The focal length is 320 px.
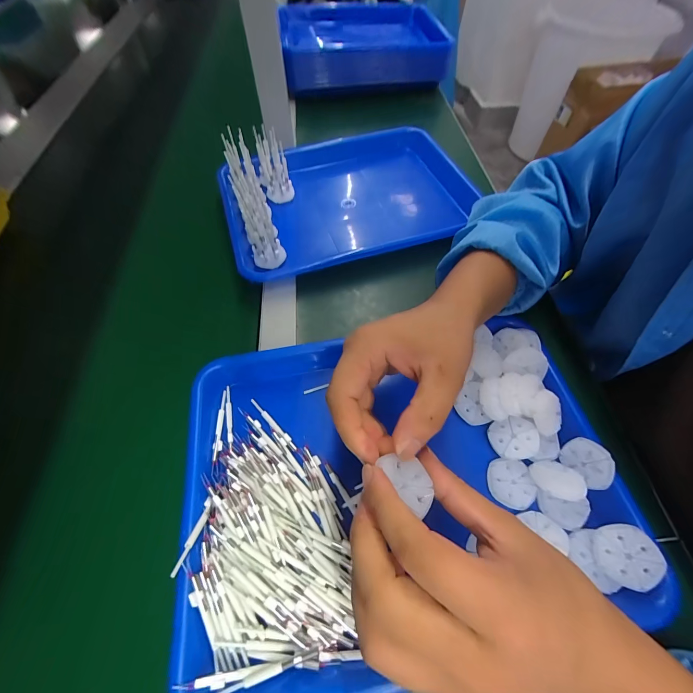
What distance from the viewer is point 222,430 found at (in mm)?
283

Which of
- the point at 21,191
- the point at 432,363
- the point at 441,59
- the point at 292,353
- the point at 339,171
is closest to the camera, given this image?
the point at 432,363

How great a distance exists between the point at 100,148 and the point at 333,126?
4.341ft

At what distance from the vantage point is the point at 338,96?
0.630 metres

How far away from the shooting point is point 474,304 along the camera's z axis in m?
0.240

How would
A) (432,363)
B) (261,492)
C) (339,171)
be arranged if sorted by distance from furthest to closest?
(339,171) → (261,492) → (432,363)

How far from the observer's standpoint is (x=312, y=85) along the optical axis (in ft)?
1.989

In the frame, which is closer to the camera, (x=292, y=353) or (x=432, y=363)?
(x=432, y=363)

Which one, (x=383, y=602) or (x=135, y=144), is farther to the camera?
(x=135, y=144)

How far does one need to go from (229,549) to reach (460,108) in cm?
252.5

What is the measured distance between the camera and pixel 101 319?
1282 millimetres

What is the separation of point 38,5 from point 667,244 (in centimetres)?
181.4

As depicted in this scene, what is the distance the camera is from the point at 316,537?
0.241 metres

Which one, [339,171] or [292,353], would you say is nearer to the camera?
[292,353]

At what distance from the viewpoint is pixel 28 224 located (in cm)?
146.4

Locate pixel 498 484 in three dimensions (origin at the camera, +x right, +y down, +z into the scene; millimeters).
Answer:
(123, 112, 259)

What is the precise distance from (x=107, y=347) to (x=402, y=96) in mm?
1246

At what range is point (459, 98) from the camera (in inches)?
78.38

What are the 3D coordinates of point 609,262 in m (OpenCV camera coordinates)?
(0.233, -0.074, 0.283)

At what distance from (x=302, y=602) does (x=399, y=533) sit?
0.126 metres

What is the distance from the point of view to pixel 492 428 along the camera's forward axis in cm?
28.1

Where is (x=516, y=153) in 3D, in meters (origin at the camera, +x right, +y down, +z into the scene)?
(0.945, -1.073, 1.778)

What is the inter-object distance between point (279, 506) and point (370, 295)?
241 millimetres
